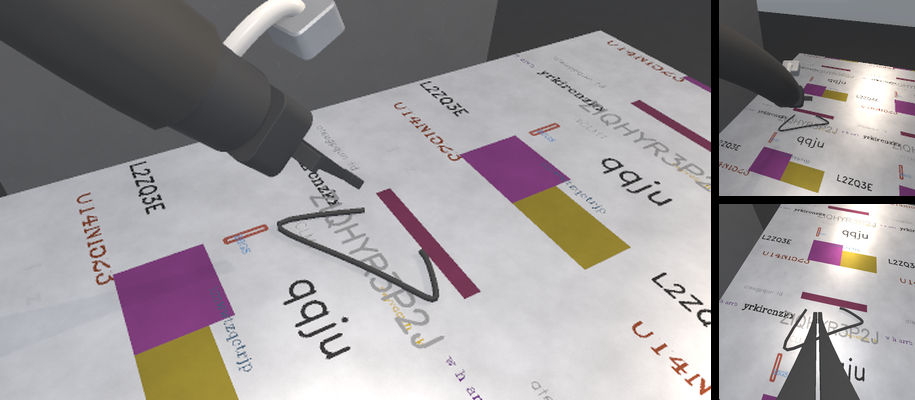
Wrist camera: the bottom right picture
**Question:** distance camera pixel (x=846, y=326)
Answer in cm. Just the number.
**Answer:** 21.4

**Question:** What's the difference between how far pixel (x=906, y=237) is and how far pixel (x=786, y=299) is from the camera, in cm? Just the number.
**Answer:** 10.6

**Question:** the camera and pixel (x=810, y=303) less than 18 cm apart?
**Answer:** no

**Question:** camera to pixel (x=784, y=221) distance pls
Answer in cm. Just the number.
**Answer:** 34.4

**Question:** When you look at this picture and think about how far things are from the camera, which would you say is nearer, pixel (x=749, y=311) or pixel (x=850, y=212)?
**Answer:** pixel (x=749, y=311)

**Question:** What distance separates pixel (x=850, y=212) from pixel (x=786, y=299), in cm? Just the number.
**Answer:** 42.1

